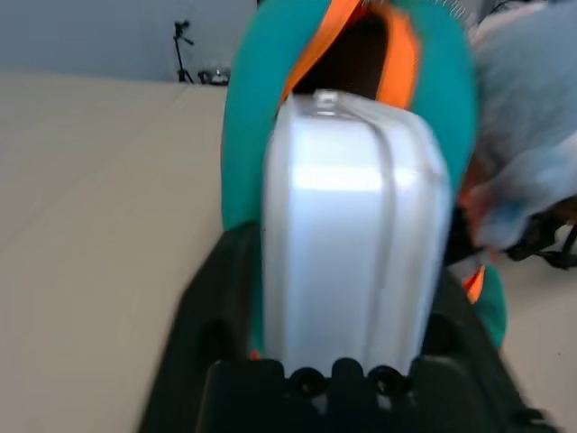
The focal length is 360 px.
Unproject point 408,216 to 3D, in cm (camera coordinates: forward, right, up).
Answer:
(7.6, 2.6, 0.0)

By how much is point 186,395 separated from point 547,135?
0.468 feet

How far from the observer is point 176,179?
44.5cm

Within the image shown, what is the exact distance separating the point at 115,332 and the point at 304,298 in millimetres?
260

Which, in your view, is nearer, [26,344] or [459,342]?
[459,342]

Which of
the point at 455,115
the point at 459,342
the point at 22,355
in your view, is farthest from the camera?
the point at 22,355

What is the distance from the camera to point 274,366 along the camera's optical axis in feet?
0.215

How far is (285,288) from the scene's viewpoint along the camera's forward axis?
77mm

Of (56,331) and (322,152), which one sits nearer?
(322,152)

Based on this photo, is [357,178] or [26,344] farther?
[26,344]

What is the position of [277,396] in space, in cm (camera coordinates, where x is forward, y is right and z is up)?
(6.1, -0.2, -3.1)

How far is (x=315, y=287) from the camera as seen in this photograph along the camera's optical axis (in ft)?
0.254

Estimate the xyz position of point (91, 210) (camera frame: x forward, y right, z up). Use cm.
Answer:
(39.7, -22.1, 0.8)

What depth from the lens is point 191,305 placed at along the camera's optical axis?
0.081m

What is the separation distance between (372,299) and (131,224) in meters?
0.356

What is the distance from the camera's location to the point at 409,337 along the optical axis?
82mm

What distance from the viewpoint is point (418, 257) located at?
7.7cm

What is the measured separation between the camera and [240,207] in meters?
0.134

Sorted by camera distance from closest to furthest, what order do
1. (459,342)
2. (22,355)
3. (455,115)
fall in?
(459,342)
(455,115)
(22,355)

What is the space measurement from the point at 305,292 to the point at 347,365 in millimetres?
18

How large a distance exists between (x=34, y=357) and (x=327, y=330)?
284 mm

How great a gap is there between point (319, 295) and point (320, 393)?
21mm

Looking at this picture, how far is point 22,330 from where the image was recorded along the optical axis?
0.925 feet
